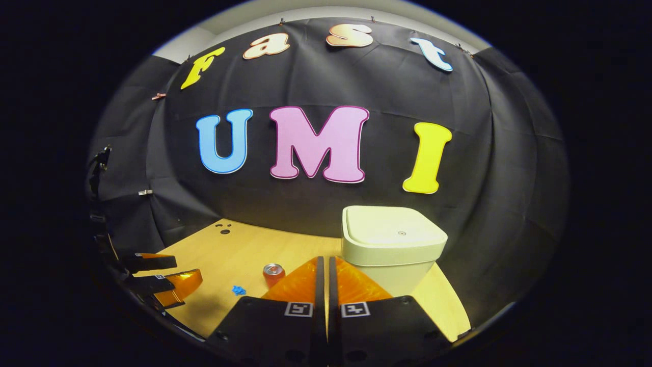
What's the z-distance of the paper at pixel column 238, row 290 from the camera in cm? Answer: About 34.8 centimetres
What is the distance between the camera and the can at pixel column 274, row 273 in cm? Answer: About 34.2 centimetres
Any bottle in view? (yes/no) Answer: No
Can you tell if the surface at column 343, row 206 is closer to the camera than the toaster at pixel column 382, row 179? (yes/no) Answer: Toaster not found
